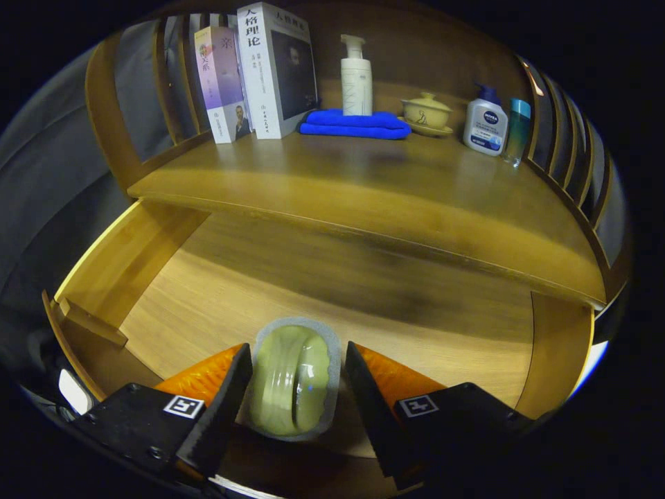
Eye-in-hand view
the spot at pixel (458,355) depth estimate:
6 in.
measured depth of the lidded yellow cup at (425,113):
9 in.
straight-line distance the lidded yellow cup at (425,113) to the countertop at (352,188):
9 in.
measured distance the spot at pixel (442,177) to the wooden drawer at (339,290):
6 in.
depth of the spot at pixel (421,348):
7 in.
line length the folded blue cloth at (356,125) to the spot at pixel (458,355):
12 in.
